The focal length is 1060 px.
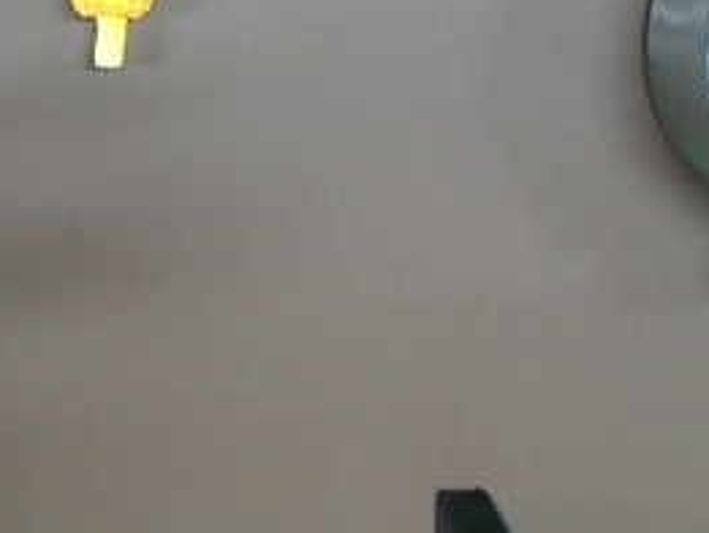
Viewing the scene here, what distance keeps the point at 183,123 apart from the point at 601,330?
291mm

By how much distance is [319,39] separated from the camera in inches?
23.94

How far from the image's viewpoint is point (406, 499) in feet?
2.332

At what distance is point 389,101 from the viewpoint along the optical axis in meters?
0.626

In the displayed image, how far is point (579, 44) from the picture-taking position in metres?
0.632

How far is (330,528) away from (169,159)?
10.41 inches

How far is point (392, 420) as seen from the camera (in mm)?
692

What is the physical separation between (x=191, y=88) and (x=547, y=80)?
0.211m

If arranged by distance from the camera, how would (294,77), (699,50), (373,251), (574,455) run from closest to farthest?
1. (699,50)
2. (294,77)
3. (373,251)
4. (574,455)

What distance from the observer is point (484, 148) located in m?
0.644

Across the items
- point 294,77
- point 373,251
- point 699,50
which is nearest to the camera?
point 699,50

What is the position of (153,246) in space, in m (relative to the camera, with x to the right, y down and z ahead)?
(-0.122, -0.012, 0.633)

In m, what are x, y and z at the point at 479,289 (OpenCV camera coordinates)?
(0.075, 0.012, 0.672)

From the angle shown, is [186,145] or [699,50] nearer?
[699,50]

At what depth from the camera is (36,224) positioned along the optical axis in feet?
2.028

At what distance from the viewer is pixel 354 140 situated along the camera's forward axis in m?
0.631

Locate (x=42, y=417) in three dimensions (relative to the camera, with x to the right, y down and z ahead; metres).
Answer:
(-0.196, 0.095, 0.658)

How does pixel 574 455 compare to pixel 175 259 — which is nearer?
pixel 175 259

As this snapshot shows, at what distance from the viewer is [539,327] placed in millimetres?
686

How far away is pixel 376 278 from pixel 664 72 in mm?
205

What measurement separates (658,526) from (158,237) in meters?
0.378

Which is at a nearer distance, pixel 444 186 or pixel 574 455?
pixel 444 186

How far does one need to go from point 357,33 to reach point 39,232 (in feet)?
0.736
